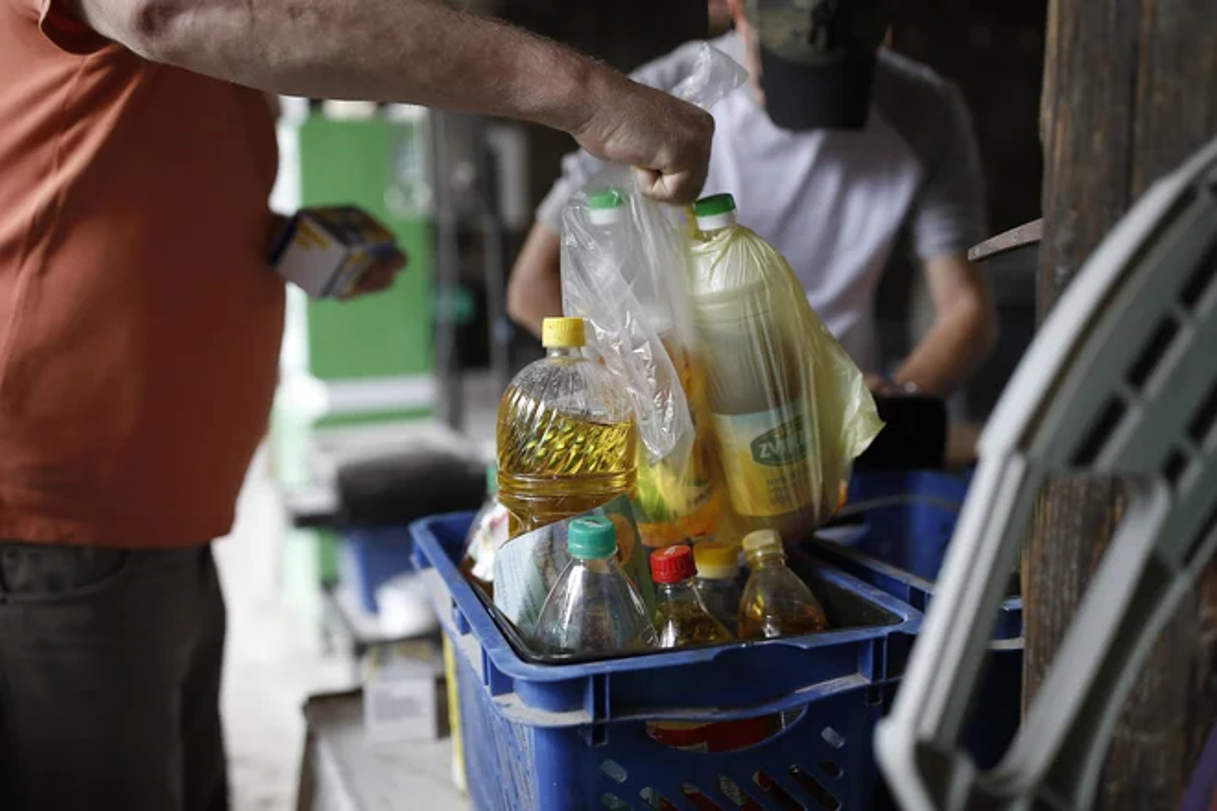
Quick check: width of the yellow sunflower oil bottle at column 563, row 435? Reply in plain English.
Measured across, the yellow sunflower oil bottle at column 563, row 435 comes to 9.5 centimeters.
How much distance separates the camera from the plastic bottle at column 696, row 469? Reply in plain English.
The plastic bottle at column 696, row 469 appears at a camera distance of 110.1 centimeters.
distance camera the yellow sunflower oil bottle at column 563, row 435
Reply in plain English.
The yellow sunflower oil bottle at column 563, row 435 has a depth from the camera of 111.5 centimeters.
